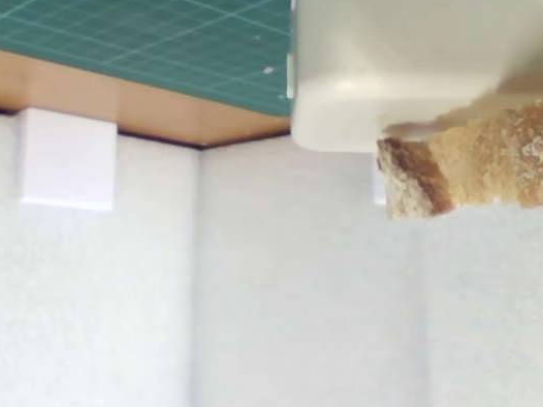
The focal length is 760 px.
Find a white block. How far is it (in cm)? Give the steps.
Pixel: (69, 143)
Edges: (17, 157), (114, 160)
Span in pixels = √((114 - 17)² + (160 - 157)²) = 97 px
Actual span ≈ 7.3 cm
Distance = focal length × actual span / span in pixels = 760 × 7.3 / 97 = 57.2 cm
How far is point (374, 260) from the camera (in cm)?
49.8
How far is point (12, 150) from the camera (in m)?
0.529
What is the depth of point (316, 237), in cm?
53.6
